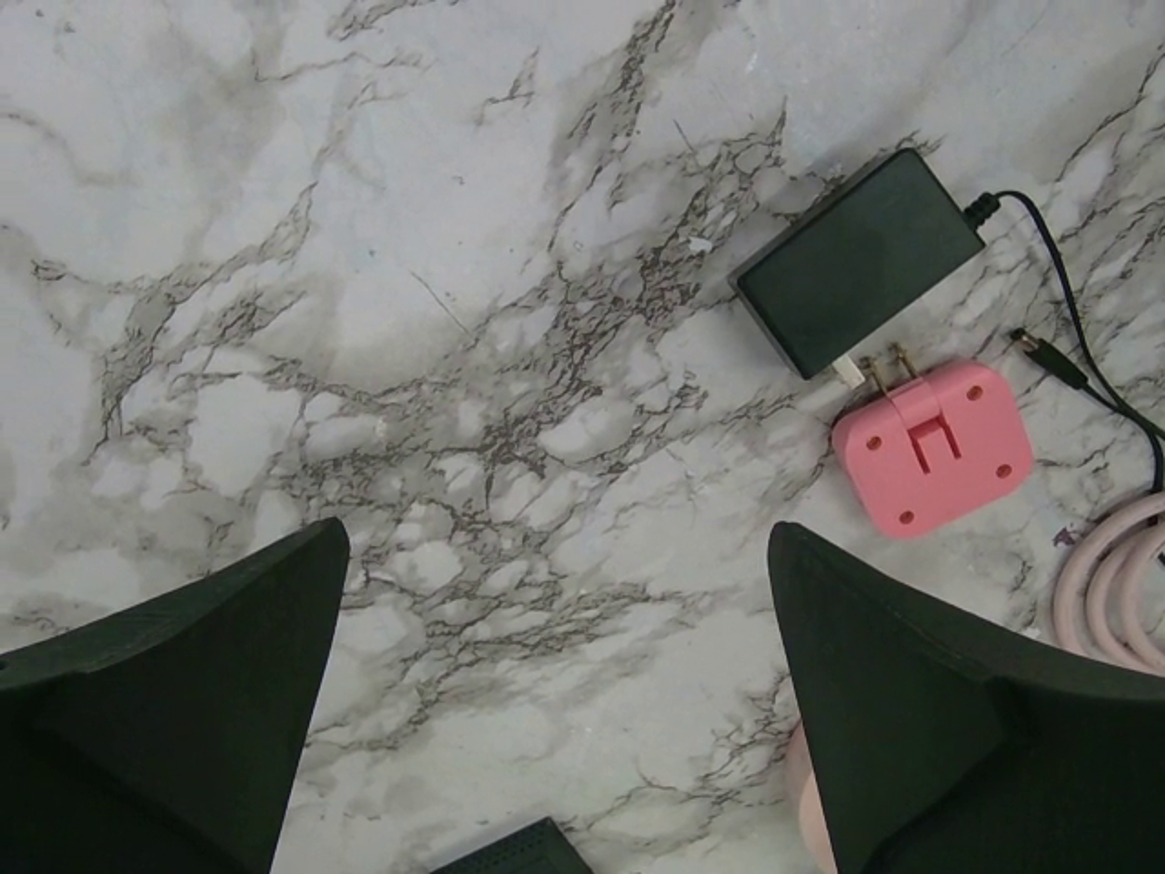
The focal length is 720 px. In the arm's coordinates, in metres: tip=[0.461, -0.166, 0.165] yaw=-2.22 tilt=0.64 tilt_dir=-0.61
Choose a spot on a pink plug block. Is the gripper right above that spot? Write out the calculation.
Pink plug block: at (929, 443)
Where the gripper would land: (582, 411)
Gap right in the picture: about 0.132 m
Gap up in the picture: about -0.008 m
Picture right, in the arm's axes = (cos(yaw), sin(yaw)) = (cos(-2.22), sin(-2.22)) = (-0.605, -0.797)
Picture up, in the arm's axes = (-sin(yaw), cos(yaw)) = (0.797, -0.605)
Move = gap right * picture right + gap up * picture up = 0.132 * (-0.605, -0.797) + (-0.008) * (0.797, -0.605) = (-0.086, -0.100) m
Target = tip + move = (0.461, -0.166) + (-0.086, -0.100) = (0.375, -0.266) m
Distance to move = sqrt((-0.086)^2 + (-0.100)^2) = 0.132 m
Lined up (within 0.02 m)? 0.132 >= 0.02, so no
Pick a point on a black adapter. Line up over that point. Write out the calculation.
Black adapter: at (856, 259)
Where the gripper would land: (582, 411)
Gap right in the picture: about 0.094 m
Gap up in the picture: about 0.059 m
Picture right, in the arm's axes = (cos(yaw), sin(yaw)) = (cos(-2.22), sin(-2.22)) = (-0.605, -0.797)
Picture up, in the arm's axes = (-sin(yaw), cos(yaw)) = (0.797, -0.605)
Move = gap right * picture right + gap up * picture up = 0.094 * (-0.605, -0.797) + 0.059 * (0.797, -0.605) = (-0.010, -0.111) m
Target = tip + move = (0.461, -0.166) + (-0.010, -0.111) = (0.451, -0.277) m
Distance to move = sqrt((-0.010)^2 + (-0.111)^2) = 0.111 m
Lined up already (within 0.02 m)? 0.111 >= 0.02, so no
